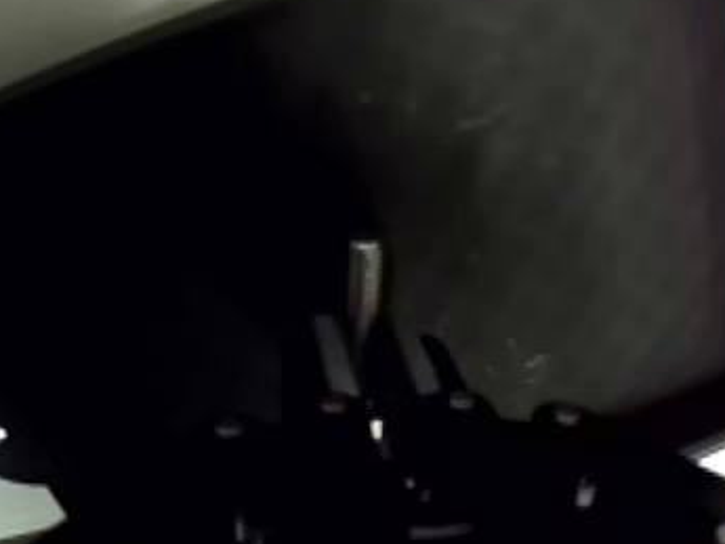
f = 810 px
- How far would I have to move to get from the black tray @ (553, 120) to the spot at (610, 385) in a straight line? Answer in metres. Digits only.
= 0.080
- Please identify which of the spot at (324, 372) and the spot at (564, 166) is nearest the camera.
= spot at (324, 372)
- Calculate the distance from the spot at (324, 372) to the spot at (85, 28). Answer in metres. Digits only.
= 0.085
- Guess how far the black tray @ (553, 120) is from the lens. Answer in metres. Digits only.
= 0.176
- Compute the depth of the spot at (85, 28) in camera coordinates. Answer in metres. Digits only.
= 0.152
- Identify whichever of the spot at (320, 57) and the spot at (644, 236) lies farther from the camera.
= spot at (644, 236)
